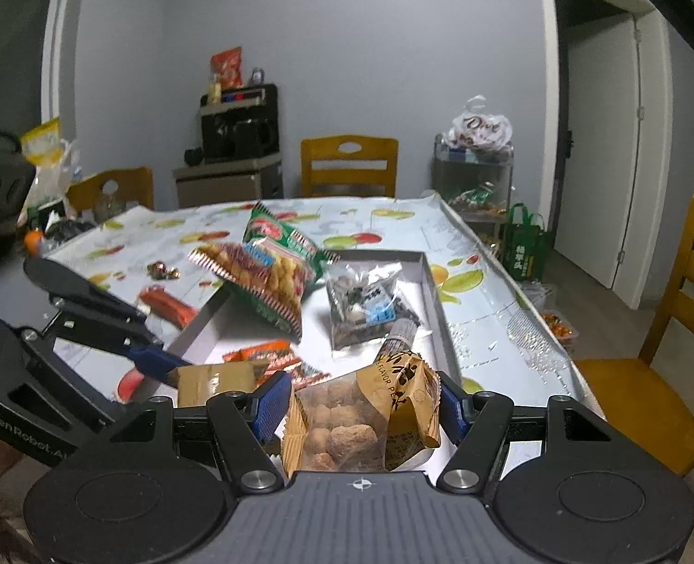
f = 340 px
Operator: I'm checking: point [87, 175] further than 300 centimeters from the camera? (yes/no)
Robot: No.
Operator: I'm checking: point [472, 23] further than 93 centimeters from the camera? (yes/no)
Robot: Yes.
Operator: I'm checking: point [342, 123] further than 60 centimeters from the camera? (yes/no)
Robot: Yes.
